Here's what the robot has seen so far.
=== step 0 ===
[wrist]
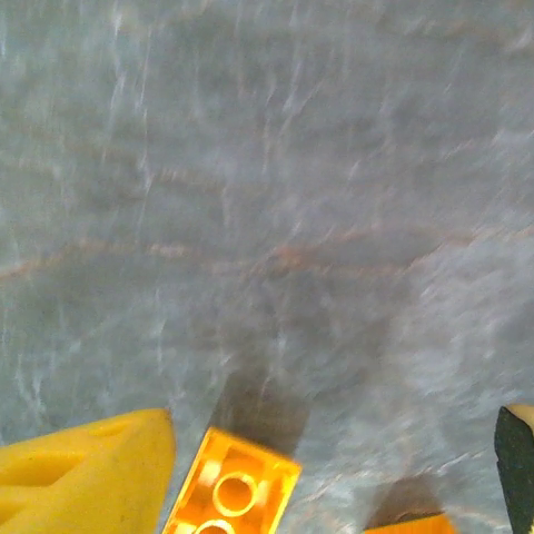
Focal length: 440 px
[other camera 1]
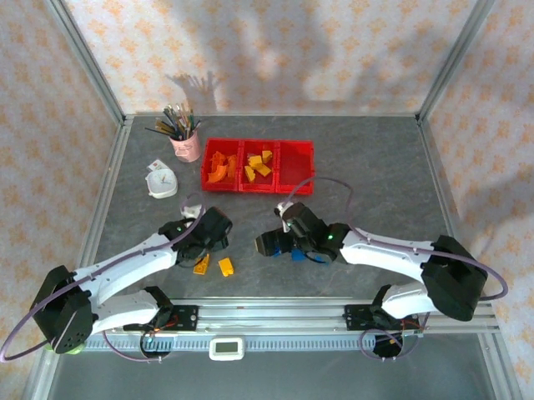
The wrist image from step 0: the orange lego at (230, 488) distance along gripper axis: 0.02 m
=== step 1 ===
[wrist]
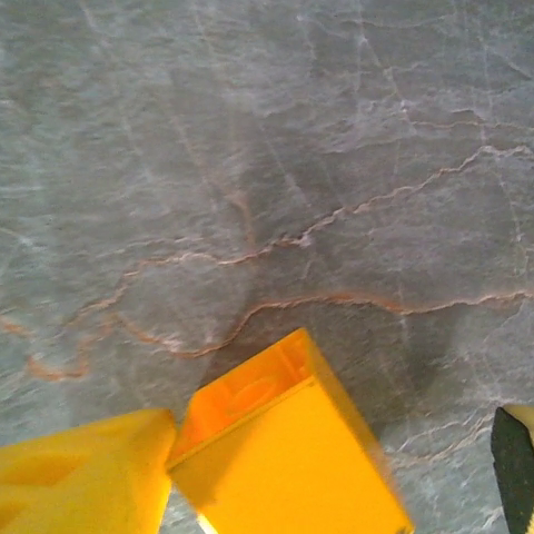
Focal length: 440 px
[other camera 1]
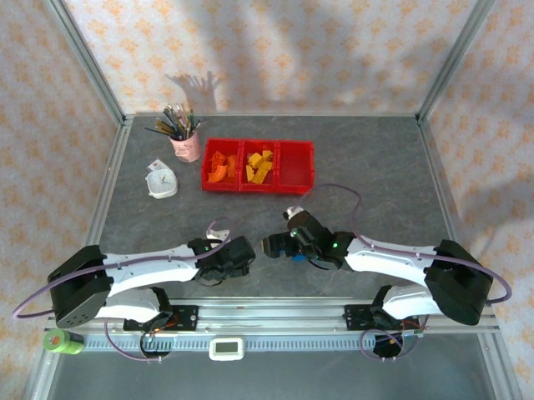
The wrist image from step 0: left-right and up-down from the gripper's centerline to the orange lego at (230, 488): 0.03 m to the left; 0.05 m down
